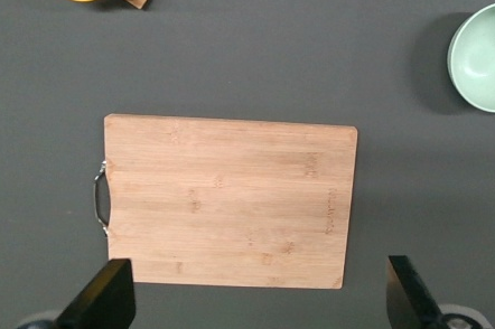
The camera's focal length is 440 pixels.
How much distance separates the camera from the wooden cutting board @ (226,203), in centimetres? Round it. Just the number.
59

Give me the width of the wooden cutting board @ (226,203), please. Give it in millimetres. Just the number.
327

